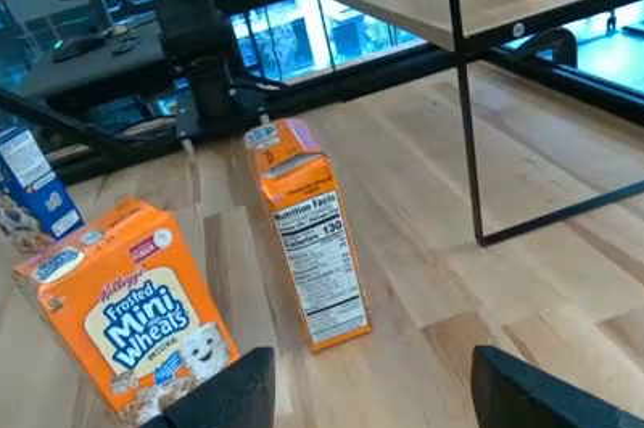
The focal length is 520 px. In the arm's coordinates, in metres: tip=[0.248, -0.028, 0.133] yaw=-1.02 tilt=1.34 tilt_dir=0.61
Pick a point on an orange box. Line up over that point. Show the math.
Orange box: at (290, 161)
Where the gripper would land: below the picture
Gap right in the picture: about -0.037 m
Gap up in the picture: about 0.172 m
Picture right, in the arm's axes = (cos(yaw), sin(yaw)) = (cos(-1.02), sin(-1.02)) = (0.523, -0.852)
Picture up, in the arm's axes = (-sin(yaw), cos(yaw)) = (0.852, 0.523)
Move = gap right * picture right + gap up * picture up = -0.037 * (0.523, -0.852) + 0.172 * (0.852, 0.523) = (0.127, 0.121) m
Target = tip + move = (0.248, -0.028) + (0.127, 0.121) = (0.375, 0.093) m
Length of the move = sqrt(0.127^2 + 0.121^2) = 0.175 m
Lined up already (within 0.02 m)? 0.175 >= 0.02, so no
